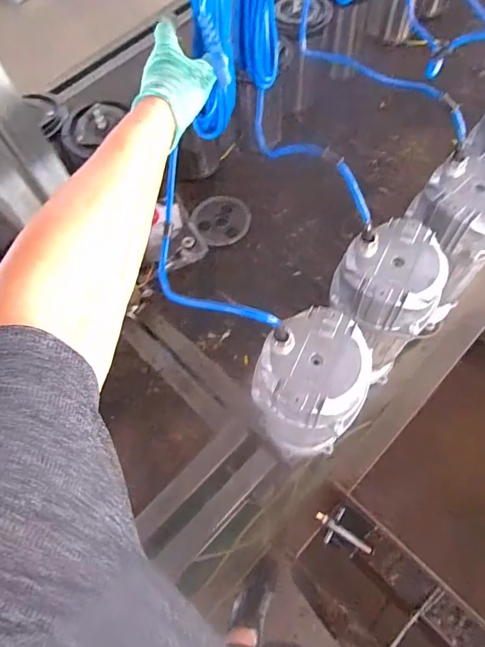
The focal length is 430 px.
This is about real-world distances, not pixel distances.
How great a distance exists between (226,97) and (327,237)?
0.380 m

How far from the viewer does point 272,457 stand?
70.0cm

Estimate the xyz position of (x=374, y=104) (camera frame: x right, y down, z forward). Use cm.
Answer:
(31.8, -52.8, 102.6)

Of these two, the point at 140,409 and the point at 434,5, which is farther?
the point at 434,5

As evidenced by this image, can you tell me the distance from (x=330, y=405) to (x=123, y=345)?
0.463 meters

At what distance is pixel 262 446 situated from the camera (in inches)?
27.81

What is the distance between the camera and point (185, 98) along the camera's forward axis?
0.452 m

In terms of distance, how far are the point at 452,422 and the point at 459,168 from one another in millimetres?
622

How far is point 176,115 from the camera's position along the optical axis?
17.76 inches

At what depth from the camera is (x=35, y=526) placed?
8.33 inches

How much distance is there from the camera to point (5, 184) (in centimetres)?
50.6

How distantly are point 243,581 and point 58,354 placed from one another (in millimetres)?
1348

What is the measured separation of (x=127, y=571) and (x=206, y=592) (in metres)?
1.199

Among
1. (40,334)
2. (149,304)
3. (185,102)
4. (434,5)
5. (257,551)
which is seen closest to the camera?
(40,334)

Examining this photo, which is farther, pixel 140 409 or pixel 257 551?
pixel 257 551

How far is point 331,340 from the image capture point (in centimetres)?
47.0

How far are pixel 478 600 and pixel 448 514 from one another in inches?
6.56

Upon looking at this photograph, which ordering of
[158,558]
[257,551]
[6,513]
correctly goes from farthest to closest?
1. [257,551]
2. [158,558]
3. [6,513]

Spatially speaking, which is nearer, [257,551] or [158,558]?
[158,558]

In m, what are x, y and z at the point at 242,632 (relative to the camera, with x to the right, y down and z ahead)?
(-0.001, 0.888, 1.225)

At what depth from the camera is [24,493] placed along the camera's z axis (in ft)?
0.696

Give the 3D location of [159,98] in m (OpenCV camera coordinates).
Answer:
(-0.084, -0.227, 0.431)

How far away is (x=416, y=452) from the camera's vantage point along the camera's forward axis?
3.276ft
